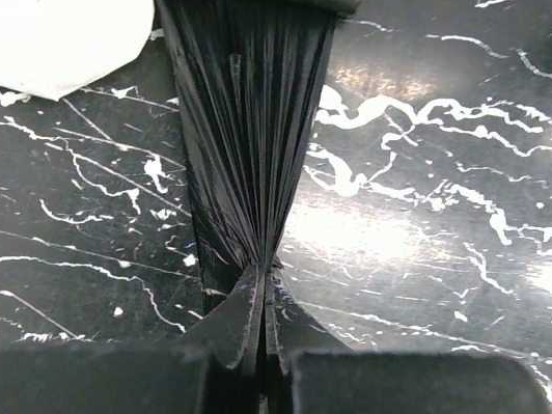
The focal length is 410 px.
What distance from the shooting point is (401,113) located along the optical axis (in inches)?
9.82

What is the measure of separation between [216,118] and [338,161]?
7.6 cm

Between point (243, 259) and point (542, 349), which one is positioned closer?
point (243, 259)

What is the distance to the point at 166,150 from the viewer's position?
0.232 meters

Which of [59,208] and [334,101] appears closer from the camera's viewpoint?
[59,208]

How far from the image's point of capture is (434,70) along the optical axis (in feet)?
0.833

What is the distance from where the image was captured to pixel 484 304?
0.812ft

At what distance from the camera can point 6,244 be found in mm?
218

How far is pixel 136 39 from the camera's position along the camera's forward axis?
0.229 metres

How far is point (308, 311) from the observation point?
99 mm

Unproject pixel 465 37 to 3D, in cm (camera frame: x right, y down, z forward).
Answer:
(11.8, -10.5, 25.8)

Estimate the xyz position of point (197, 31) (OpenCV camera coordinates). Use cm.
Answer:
(-4.5, -10.1, 23.6)

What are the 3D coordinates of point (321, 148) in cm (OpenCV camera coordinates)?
(2.7, -3.4, 24.2)

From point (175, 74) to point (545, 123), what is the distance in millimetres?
231

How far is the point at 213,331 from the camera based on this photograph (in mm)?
86

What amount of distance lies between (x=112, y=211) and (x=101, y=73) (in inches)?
3.02

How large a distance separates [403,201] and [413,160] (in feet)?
0.086

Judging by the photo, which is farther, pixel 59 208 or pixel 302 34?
pixel 302 34

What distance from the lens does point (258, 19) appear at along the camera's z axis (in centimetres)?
24.1

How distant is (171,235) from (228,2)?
5.47 inches

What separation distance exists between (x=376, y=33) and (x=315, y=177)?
0.096 meters
